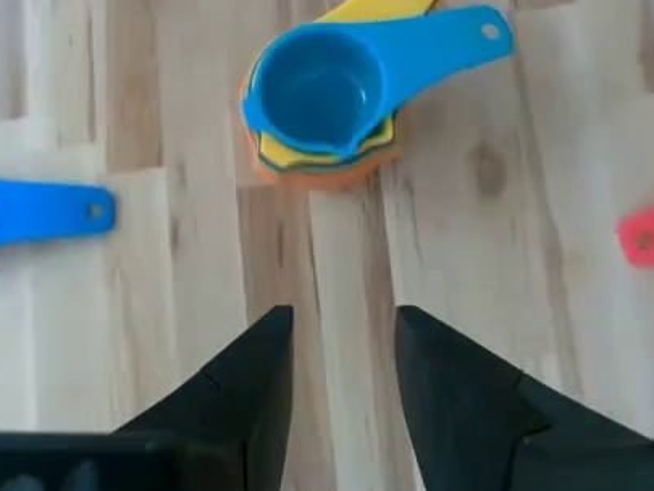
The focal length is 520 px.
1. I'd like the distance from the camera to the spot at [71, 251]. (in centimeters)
32.1 cm from the camera.
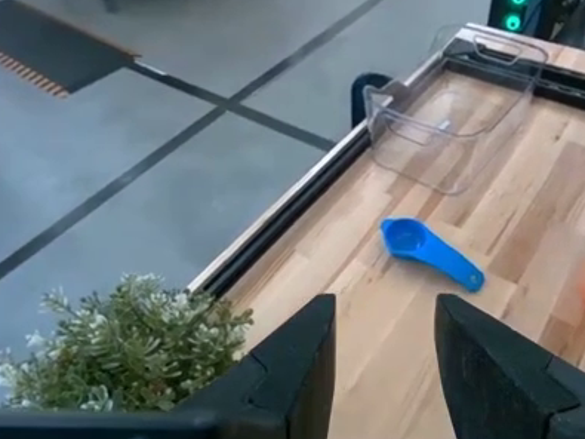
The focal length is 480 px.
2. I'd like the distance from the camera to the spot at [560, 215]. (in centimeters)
57.5 cm from the camera.
